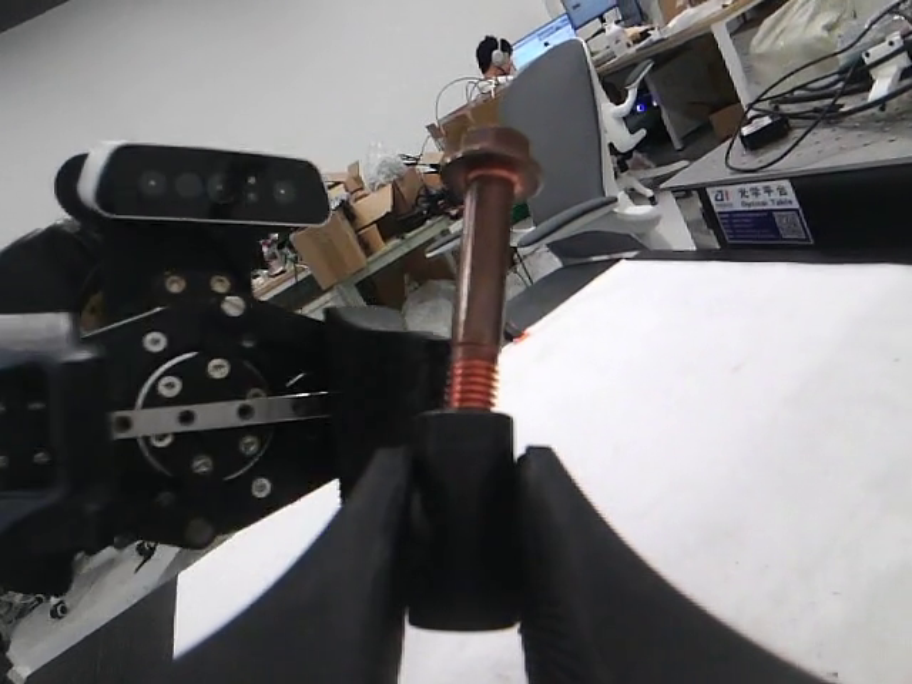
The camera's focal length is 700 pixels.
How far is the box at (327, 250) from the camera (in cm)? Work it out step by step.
Actual size ≈ 13.3 cm
Edge pixels: (307, 263), (355, 234)
Apparent size = √((355 − 307)² + (263 − 234)²) = 56 px
Distance = focal length × actual size ÷ apparent size = 700 × 13.3 ÷ 56 = 166.2 cm
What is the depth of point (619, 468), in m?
0.47
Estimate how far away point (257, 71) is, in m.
3.08
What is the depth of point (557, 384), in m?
0.62
